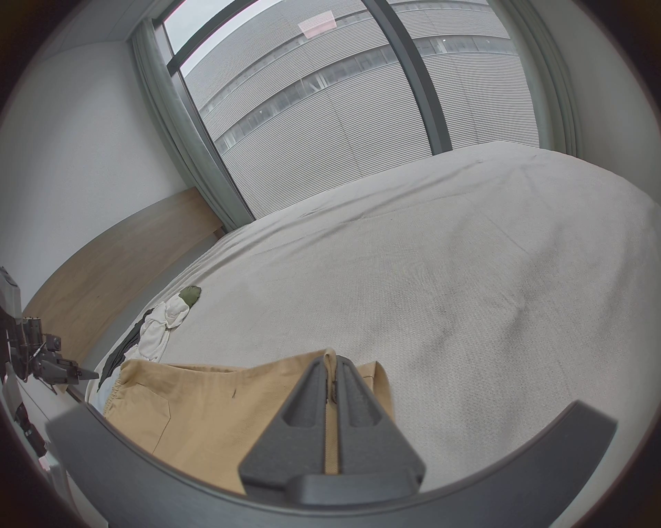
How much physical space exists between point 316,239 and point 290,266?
9.1 centimetres

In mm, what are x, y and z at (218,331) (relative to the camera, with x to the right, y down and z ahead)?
(-182, 108, 254)

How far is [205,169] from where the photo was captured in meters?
0.987

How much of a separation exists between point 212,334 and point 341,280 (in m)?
0.233

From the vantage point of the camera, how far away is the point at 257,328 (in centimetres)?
22.1

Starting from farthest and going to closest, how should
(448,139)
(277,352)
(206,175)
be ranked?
(206,175)
(448,139)
(277,352)

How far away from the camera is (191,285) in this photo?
1.793 ft

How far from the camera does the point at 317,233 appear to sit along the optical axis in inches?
15.95

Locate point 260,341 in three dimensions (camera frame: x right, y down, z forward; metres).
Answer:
(-0.083, 0.091, 0.197)

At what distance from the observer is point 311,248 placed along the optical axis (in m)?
0.359

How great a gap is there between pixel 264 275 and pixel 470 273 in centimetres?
33.7

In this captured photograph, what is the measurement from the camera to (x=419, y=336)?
12.5 centimetres

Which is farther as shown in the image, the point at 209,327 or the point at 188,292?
the point at 188,292

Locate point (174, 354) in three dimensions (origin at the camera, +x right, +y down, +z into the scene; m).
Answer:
(-0.299, 0.171, 0.252)

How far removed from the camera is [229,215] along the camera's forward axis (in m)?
1.210

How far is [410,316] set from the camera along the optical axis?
0.145 metres

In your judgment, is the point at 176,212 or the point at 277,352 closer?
the point at 277,352

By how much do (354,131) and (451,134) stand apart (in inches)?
21.91

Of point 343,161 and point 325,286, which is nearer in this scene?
point 325,286

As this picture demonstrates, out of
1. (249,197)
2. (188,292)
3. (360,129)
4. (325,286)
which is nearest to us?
(325,286)

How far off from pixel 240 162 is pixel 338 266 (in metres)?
1.299

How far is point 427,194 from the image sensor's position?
1.138ft

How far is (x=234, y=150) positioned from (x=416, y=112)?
1.211m
